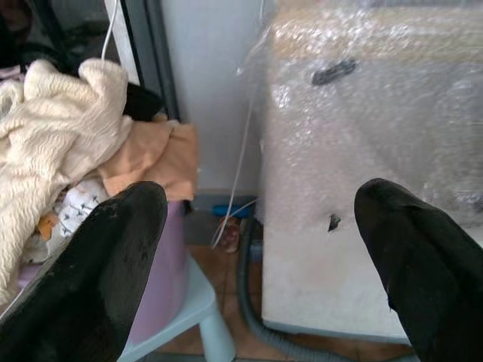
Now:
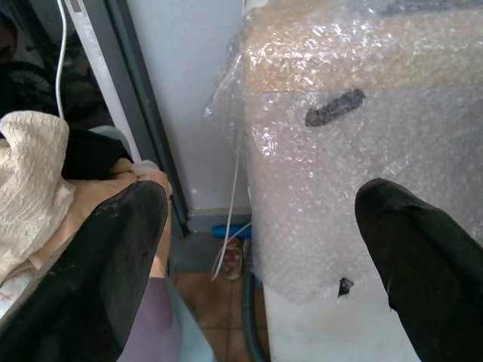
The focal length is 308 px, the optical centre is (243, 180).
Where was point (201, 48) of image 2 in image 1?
[218, 36]
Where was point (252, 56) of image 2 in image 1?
[277, 30]
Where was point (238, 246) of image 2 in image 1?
[237, 223]
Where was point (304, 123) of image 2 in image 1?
[311, 82]
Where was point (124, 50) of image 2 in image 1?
[151, 32]
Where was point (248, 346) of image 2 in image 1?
[241, 308]
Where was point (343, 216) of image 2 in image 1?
[335, 162]
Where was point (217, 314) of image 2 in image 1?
[214, 279]
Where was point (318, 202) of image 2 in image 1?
[316, 150]
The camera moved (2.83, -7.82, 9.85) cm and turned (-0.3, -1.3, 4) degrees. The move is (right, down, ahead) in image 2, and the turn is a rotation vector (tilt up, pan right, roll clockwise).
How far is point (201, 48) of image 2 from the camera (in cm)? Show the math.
Same point in image 1: (218, 36)
Lens distortion: small
With the camera's turn undone = (218, 36) rotated by (0.3, 1.3, -4) degrees = (215, 36)
Disparity in x = 215 - 201 = 14 px
Pixels from centre = 215 - 243 = -28 px
Depth = (focal length * move right - pixels from centre * move ahead) / disparity = (308 * 2.83 - (-28) * 9.85) / 14 = (871.64 - (-275.8)) / 14 = 1147.44 / 14 = 82.0 cm
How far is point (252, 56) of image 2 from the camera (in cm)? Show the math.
Same point in image 1: (277, 30)
Lens distortion: small
With the camera's turn undone = (277, 30) rotated by (0.3, 1.3, -4) degrees = (274, 25)
Disparity in y = 25 - 56 = -31 px
Pixels from centre = 25 - 180 = -155 px
Depth = (focal length * move down - pixels from centre * move ahead) / disparity = (308 * (-7.82) - (-155) * 9.85) / (-31) = (-2408.56 - (-1526.75)) / (-31) = -881.81 / (-31) = 28.4 cm
